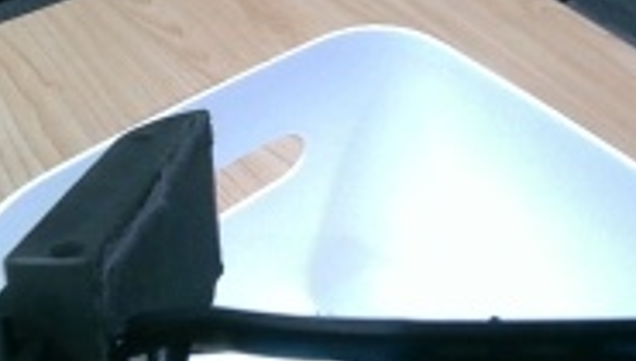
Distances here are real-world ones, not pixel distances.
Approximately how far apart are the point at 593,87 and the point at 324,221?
23.2 centimetres

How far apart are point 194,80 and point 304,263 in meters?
0.191

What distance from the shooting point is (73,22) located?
1.796ft

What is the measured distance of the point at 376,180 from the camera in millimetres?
338

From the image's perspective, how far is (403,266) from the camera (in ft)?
1.216

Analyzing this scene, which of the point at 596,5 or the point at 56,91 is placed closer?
the point at 56,91

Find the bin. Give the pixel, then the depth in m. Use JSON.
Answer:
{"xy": [393, 118], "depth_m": 0.311}

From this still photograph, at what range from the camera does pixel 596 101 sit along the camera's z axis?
1.534ft

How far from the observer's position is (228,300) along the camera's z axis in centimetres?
33.6

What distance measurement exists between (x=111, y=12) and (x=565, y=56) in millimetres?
329

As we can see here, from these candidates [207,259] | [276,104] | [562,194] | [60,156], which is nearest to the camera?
[207,259]

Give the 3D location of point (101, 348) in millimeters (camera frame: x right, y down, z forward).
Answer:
(-19, 15, 71)

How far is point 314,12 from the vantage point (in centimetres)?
54.9

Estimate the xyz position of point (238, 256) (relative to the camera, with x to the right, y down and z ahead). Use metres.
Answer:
(-0.032, 0.031, 0.323)

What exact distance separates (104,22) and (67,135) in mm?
114

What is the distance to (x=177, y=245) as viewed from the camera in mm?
88

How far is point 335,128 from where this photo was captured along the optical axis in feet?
1.027

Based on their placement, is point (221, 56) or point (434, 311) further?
point (221, 56)
